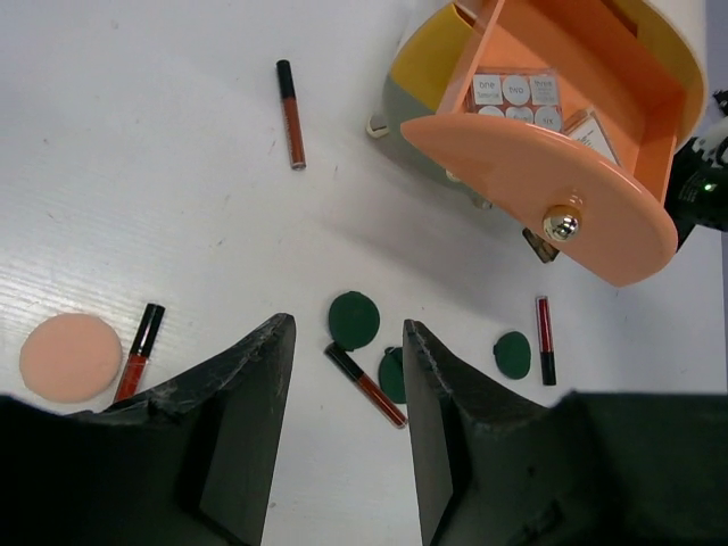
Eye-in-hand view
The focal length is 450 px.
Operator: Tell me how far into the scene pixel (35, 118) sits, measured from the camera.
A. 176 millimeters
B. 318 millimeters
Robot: B.
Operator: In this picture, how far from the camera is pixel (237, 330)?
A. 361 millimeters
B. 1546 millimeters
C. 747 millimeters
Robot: A.
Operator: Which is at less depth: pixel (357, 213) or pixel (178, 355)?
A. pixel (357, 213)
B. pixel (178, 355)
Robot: B.
